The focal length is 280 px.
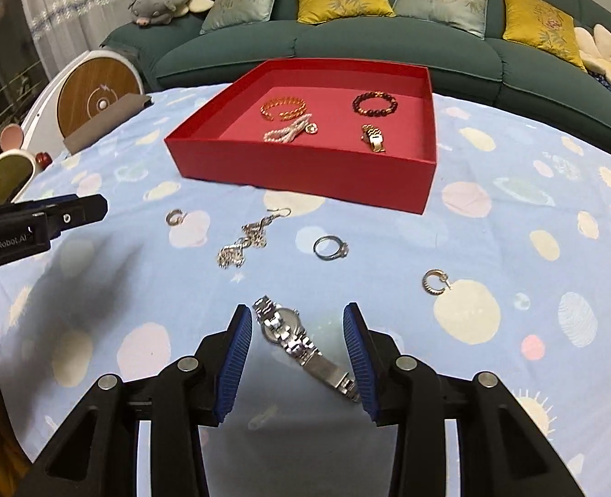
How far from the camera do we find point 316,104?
1.113 feet

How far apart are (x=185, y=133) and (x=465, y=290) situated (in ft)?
0.952

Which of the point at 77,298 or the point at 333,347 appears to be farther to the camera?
the point at 77,298

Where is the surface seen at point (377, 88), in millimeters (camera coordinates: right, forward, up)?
(105, 346, 227)

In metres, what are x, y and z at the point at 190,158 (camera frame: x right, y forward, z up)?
(-0.109, 0.241, 0.085)

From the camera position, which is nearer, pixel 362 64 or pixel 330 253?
pixel 330 253

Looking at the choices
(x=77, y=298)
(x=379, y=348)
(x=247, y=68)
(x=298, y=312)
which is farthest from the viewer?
(x=247, y=68)

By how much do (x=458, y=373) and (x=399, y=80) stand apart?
1.184 feet

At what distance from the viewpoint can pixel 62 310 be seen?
184 millimetres

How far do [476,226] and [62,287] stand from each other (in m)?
0.384

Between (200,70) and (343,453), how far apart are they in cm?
123.8

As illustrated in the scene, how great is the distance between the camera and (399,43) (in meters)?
0.676

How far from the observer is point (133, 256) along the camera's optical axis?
0.705 ft

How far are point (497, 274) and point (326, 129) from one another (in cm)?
23.1

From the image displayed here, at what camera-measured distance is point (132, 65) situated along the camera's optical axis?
907 millimetres

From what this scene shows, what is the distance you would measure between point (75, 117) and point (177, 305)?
45.45 inches

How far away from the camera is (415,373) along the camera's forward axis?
0.072m

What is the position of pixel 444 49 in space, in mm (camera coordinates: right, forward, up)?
(443, 634, 611)

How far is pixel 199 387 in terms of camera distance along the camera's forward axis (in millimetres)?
71

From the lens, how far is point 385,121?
298 mm

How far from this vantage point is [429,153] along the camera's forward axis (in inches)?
8.13

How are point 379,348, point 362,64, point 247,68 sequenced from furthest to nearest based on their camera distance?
1. point 247,68
2. point 362,64
3. point 379,348
